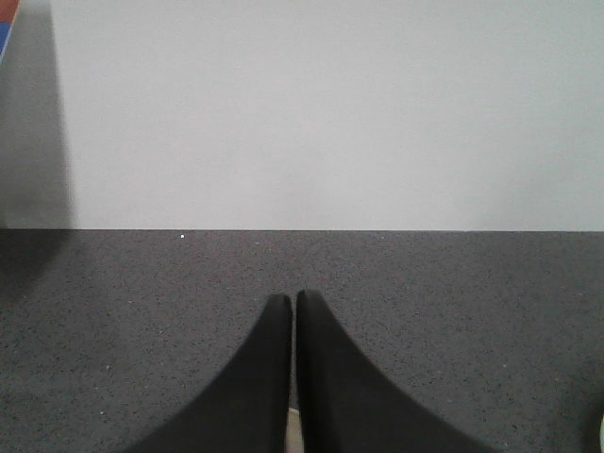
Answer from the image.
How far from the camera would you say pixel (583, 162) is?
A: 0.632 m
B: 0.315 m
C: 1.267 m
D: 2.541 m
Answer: A
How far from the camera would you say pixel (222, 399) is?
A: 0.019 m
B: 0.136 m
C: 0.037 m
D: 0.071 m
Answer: D
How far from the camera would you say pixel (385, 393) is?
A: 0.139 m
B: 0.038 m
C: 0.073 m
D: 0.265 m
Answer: C
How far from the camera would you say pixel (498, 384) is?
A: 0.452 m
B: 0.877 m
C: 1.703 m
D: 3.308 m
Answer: A
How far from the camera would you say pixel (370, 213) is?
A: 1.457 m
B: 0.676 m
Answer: B
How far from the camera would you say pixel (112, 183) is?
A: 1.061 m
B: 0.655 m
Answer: B
